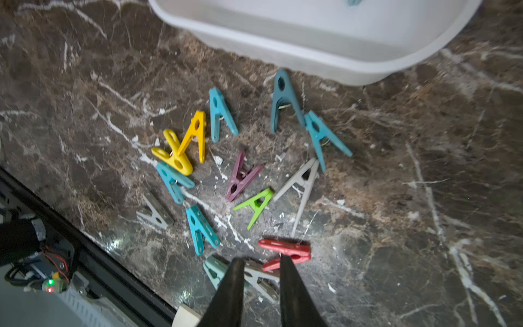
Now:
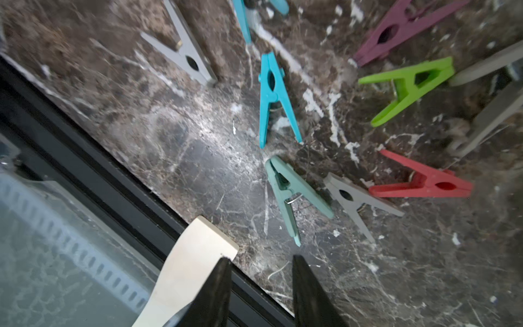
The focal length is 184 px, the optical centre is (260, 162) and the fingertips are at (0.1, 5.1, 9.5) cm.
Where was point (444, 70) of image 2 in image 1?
[266, 195]
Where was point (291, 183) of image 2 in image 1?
[217, 273]
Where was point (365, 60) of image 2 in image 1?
[230, 199]
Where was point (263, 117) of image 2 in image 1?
[194, 238]
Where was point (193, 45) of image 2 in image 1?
[157, 211]
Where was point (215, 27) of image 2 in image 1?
[168, 197]
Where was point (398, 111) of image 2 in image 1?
[255, 219]
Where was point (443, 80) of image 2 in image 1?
[268, 200]
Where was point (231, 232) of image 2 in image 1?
[202, 311]
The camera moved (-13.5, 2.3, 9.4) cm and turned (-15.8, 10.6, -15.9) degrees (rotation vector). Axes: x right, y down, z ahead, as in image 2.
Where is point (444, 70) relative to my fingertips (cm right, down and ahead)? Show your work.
Same point in image 1: (266, 195)
Lens distortion: small
Without the rotation = (266, 195) rotated by (15.8, -10.6, 15.9) degrees = (230, 140)
Shift in x = 230 − 444 = -214 px
Pixels from centre = 230 − 260 = -30 px
Depth = (focal length × move right − pixels from centre × move ahead) / shift = (184 × (-13.5) − (-30) × 9.4) / (-214) = (-2484 − (-282)) / (-214) = -2202 / (-214) = 10.3 cm
Right of the camera ≈ 10.4 cm
Down from the camera ≈ -4.8 cm
Offset = (right, down, depth) − fingertips = (10.4, -4.8, 10.3) − (0.1, 5.1, 9.5) = (10.3, -9.9, 0.8) cm
Between the fingers? no
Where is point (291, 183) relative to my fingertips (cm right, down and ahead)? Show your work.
Same point in image 1: (217, 273)
Lens distortion: small
Without the rotation = (217, 273) rotated by (15.8, -10.6, 15.9) degrees = (165, 199)
Shift in x = 165 − 291 = -126 px
Pixels from centre = 165 − 260 = -95 px
Depth = (focal length × move right − pixels from centre × move ahead) / shift = (184 × (-13.5) − (-95) × 9.4) / (-126) = (-2484 − (-893)) / (-126) = -1591 / (-126) = 12.6 cm
Right of the camera = (x − centre x) × depth / focal length = (291 − 260) × 12.6 / 184 = 2.1 cm
Down from the camera = (y − centre y) × depth / focal length = (183 − 162) × 12.6 / 184 = 1.4 cm
Offset = (right, down, depth) − fingertips = (2.1, 1.4, 12.6) − (0.1, 5.1, 9.5) = (2.0, -3.7, 3.1) cm
Between the fingers? no
